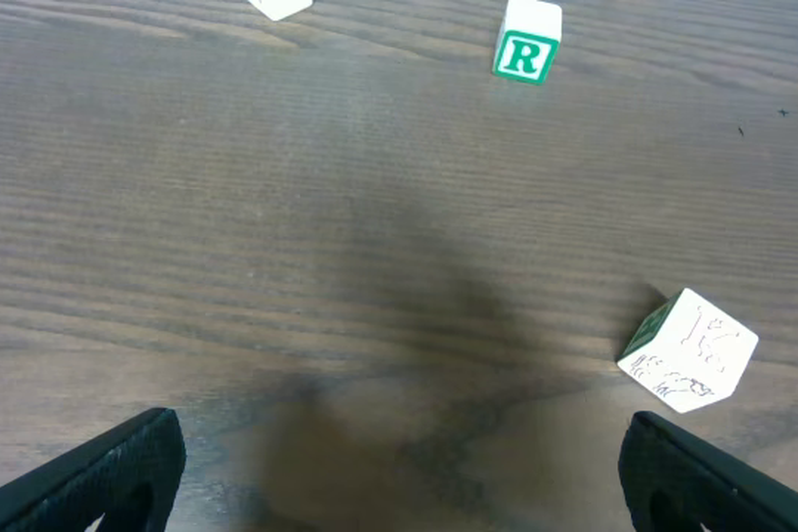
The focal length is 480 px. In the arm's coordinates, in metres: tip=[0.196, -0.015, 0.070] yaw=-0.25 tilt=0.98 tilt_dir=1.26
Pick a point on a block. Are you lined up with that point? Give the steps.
Block: at (684, 356)
Going straight down, the gripper lands at: (371, 481)
Offset right in the image ≈ 0.109 m
Offset up in the image ≈ 0.039 m
Image right, in the arm's axes = (cos(yaw), sin(yaw)) = (cos(-0.25), sin(-0.25)) = (0.969, -0.247)
Image up, in the arm's axes = (-sin(yaw), cos(yaw)) = (0.247, 0.969)
Move = offset right × image right + offset up × image up = 0.109 × (0.969, -0.247) + 0.039 × (0.247, 0.969) = (0.115, 0.011) m
Target = tip + move = (0.196, -0.015) + (0.115, 0.011) = (0.311, -0.004) m
Length of the move = √(0.115² + 0.011²) = 0.116 m
Lined up (within 0.02 m)? 0.116 ≥ 0.02, so no
